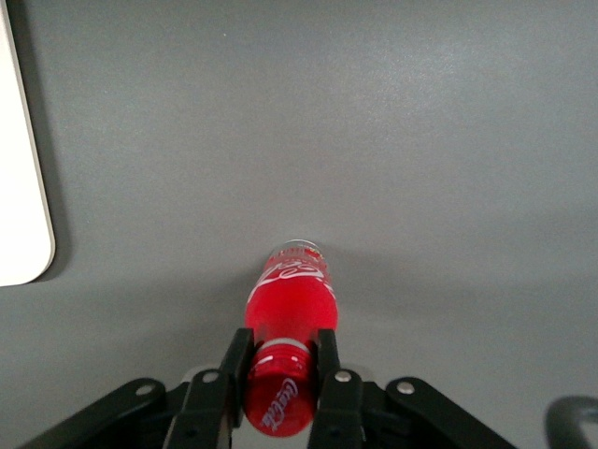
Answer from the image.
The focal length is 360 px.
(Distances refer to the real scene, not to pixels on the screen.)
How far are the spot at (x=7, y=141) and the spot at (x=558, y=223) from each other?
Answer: About 436 mm.
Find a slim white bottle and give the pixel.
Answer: This photo doesn't show any slim white bottle.
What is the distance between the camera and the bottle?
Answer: About 182 mm.
